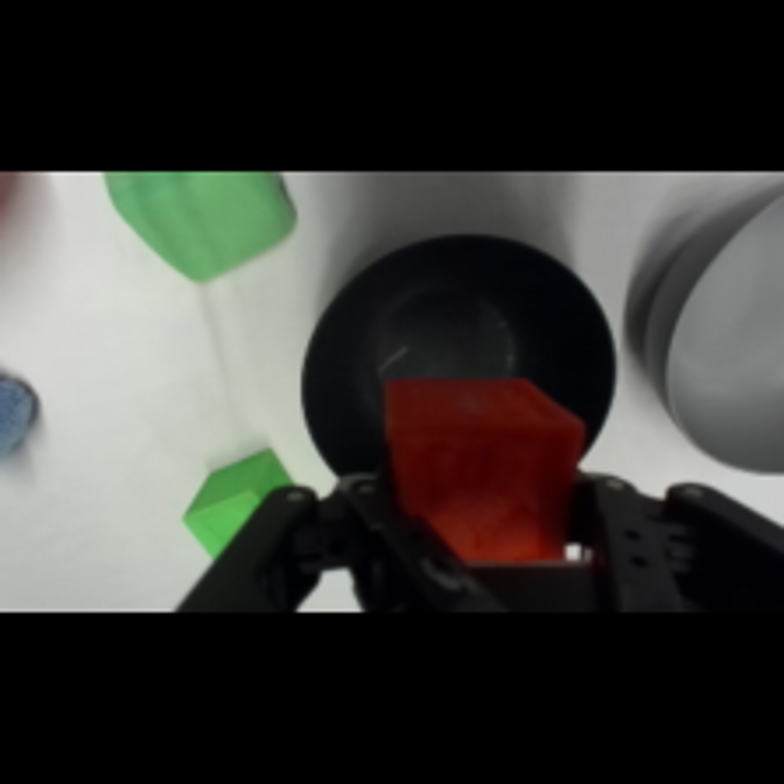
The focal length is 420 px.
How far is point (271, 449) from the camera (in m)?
0.326
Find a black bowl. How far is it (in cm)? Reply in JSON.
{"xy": [449, 306], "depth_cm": 27.9}
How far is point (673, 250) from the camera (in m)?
0.268
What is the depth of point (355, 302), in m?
0.241
